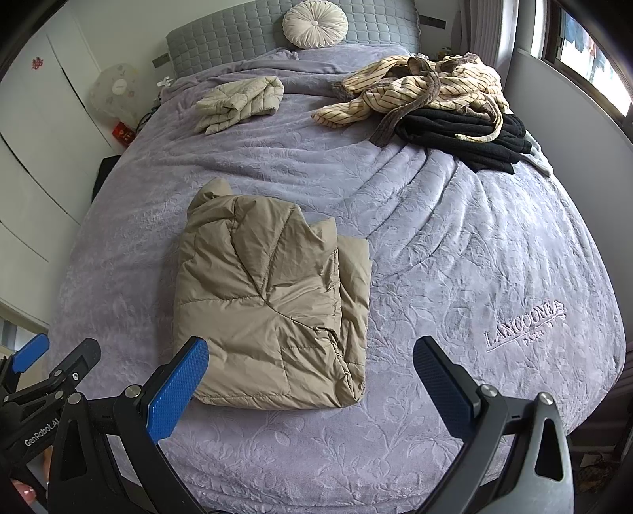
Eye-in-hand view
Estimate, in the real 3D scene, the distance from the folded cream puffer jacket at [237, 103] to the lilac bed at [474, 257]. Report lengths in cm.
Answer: Around 81.8 centimetres, point to point.
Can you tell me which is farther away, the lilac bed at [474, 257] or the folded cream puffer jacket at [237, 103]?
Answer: Farther: the folded cream puffer jacket
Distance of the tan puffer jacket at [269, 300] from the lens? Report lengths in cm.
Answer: Roughly 29.1 centimetres from the viewpoint.
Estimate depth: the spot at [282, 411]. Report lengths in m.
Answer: Roughly 0.303 metres from the viewpoint.
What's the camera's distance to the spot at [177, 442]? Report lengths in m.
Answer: About 0.285 metres.
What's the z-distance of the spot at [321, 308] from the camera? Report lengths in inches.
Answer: Estimated at 11.6 inches.
